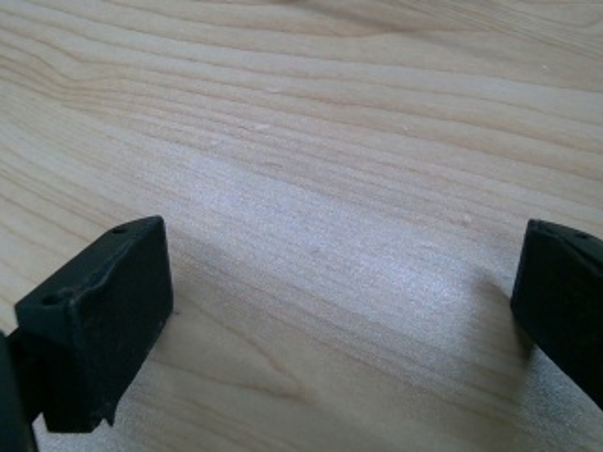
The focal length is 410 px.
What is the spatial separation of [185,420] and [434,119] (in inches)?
4.21

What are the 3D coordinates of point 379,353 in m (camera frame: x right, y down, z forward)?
(0.018, 0.030, 0.095)

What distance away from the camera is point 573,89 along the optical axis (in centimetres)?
13.1

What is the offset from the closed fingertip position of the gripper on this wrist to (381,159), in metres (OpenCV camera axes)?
(0.013, -0.028, 0.007)

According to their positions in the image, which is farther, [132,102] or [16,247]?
[132,102]

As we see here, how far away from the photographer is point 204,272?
10.4cm

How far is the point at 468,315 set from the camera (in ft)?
0.324

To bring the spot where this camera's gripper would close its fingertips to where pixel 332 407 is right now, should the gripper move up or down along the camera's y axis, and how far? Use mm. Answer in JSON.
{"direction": "down", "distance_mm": 32}

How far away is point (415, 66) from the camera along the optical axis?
13.5 centimetres

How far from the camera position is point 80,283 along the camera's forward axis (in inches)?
2.52

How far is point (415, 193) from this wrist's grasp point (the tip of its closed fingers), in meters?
0.028

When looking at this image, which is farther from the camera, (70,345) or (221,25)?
(221,25)

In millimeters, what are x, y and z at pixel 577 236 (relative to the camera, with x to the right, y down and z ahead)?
(53, 2, 78)

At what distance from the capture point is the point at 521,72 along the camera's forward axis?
0.440 ft

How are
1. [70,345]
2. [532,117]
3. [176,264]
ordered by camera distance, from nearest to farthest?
[70,345] < [176,264] < [532,117]

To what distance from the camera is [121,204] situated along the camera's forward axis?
114 mm

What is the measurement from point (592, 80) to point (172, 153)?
0.137 meters

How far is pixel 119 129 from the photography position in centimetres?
12.5

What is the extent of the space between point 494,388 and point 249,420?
2.18 inches

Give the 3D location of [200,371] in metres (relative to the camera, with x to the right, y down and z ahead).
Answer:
(-0.023, 0.034, 0.094)

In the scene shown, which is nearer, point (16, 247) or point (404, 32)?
point (16, 247)

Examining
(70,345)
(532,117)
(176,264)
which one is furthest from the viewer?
(532,117)

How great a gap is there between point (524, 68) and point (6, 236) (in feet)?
0.541

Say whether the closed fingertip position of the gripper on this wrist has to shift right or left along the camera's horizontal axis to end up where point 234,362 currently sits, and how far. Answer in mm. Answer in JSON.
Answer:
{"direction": "left", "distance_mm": 26}

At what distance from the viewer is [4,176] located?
0.387ft

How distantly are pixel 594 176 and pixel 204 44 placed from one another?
130 mm

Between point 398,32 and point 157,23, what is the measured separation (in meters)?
0.086
